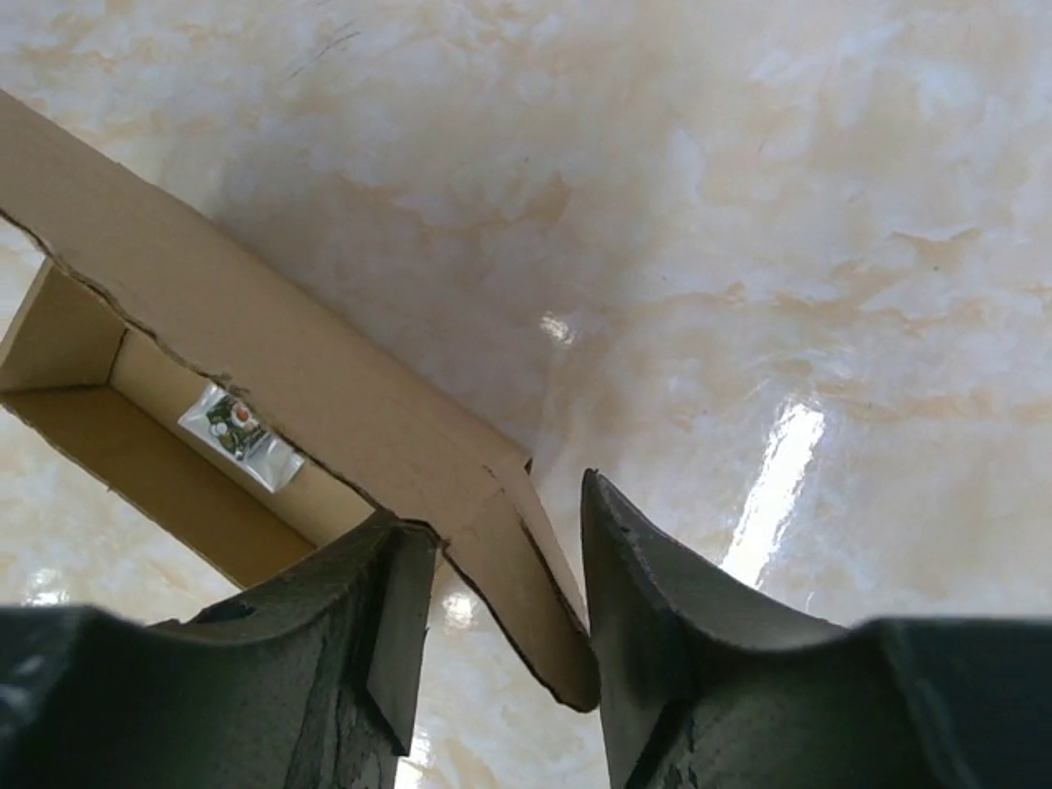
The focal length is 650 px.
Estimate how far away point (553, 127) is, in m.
0.25
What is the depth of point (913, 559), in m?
0.23
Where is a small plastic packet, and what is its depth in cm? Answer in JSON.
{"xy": [221, 419], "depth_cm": 26.9}
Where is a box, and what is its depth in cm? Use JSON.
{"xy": [83, 382], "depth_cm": 28.1}
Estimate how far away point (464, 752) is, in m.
0.27
